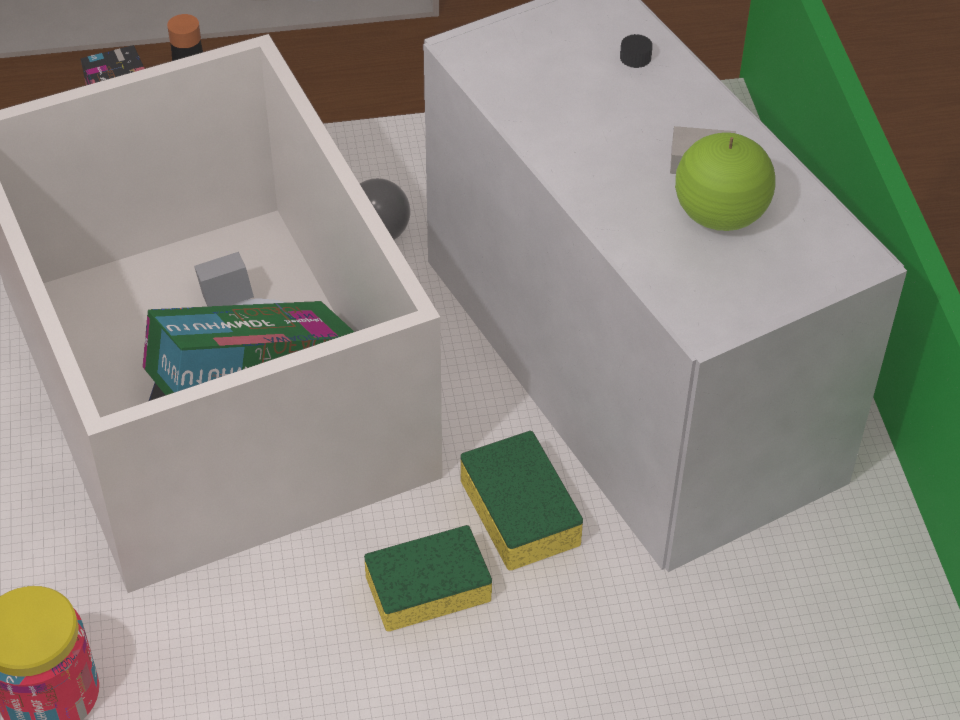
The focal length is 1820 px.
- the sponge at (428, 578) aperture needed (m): 0.07
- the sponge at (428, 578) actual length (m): 0.10
